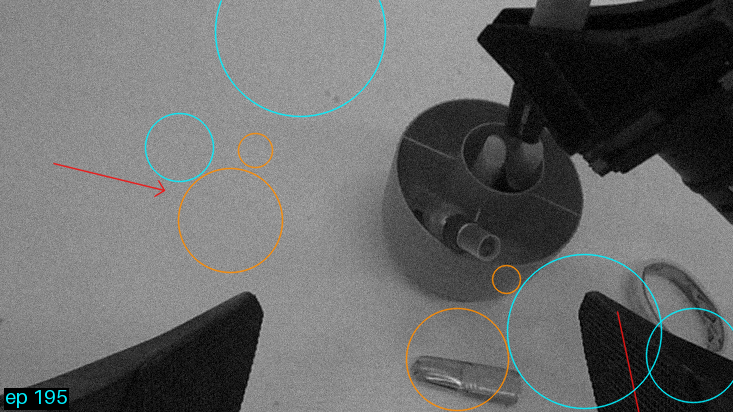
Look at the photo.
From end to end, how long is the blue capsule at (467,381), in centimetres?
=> approximately 8.7 cm
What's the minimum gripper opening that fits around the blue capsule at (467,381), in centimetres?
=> approximately 2.5 cm
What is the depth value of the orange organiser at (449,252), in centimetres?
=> approximately 36.1 cm
